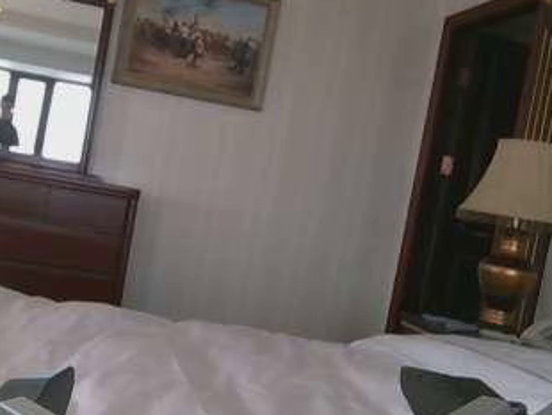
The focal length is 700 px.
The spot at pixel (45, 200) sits 298.8 cm from the camera.
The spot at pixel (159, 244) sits 364.4 cm from the camera.
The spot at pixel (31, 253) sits 298.4 cm from the camera.
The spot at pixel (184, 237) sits 368.1 cm from the camera.
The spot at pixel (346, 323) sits 398.4 cm from the camera.
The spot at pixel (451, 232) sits 392.2 cm from the camera.
